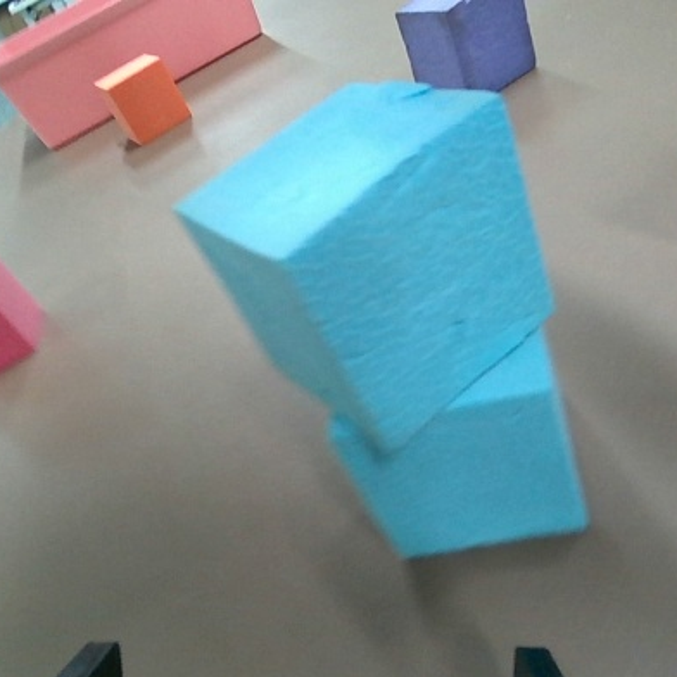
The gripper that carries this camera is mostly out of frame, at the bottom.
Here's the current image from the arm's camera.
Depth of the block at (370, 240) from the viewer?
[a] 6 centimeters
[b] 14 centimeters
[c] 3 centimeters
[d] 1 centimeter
b
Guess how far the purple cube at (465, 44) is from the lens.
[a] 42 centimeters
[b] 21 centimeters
a
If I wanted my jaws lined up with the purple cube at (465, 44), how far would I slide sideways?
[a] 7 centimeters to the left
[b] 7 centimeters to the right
b
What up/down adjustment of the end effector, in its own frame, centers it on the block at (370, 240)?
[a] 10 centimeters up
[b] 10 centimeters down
a
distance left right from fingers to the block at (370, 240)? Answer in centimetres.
1 centimeter to the right
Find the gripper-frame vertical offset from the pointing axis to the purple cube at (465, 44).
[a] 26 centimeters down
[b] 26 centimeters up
b
